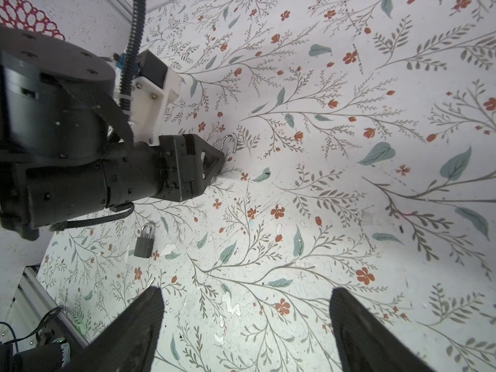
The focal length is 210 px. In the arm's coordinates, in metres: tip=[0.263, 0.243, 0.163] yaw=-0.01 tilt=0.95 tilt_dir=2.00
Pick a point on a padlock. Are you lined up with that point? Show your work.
Padlock: at (144, 244)
Where the gripper would land if lowered straight down: (317, 279)
Gap right in the image ≈ -0.262 m
Gap up in the image ≈ 0.042 m
Image right, in the arm's axes = (cos(yaw), sin(yaw)) = (cos(-0.01), sin(-0.01)) = (1.000, -0.010)
Image up, in the arm's axes = (-sin(yaw), cos(yaw)) = (0.010, 1.000)
Move = gap right * image right + gap up * image up = -0.262 * (1.000, -0.010) + 0.042 * (0.010, 1.000) = (-0.262, 0.045) m
New position = tip + move = (0.263, 0.243) + (-0.262, 0.045) = (0.001, 0.288) m
Distance to move = sqrt((-0.262)^2 + 0.045^2) = 0.266 m
Lined up (within 0.02 m)? 0.266 >= 0.02, so no
